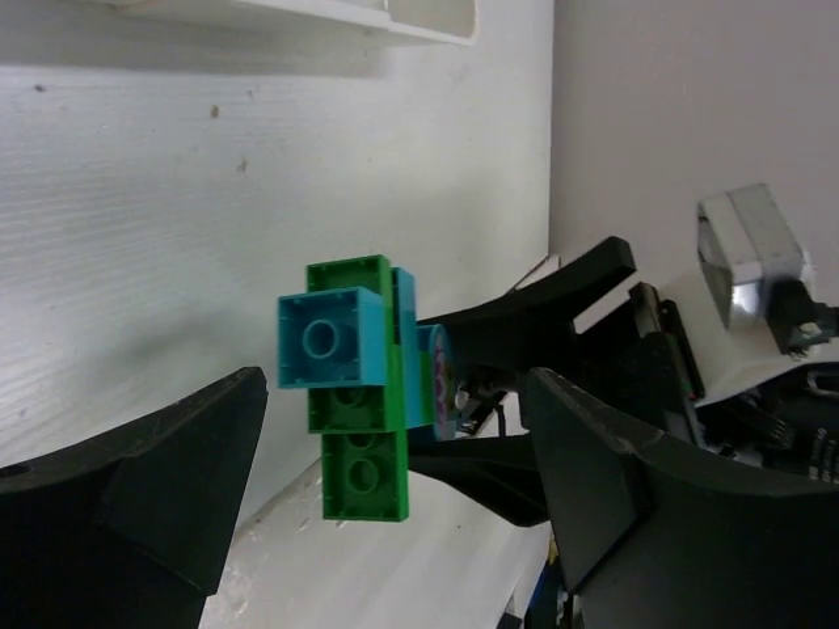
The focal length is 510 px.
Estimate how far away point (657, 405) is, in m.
0.20
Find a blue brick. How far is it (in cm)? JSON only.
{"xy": [331, 328], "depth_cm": 15.0}
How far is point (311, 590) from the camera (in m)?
0.33
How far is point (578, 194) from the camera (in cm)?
74.9
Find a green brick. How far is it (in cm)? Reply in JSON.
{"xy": [365, 465], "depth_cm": 17.3}
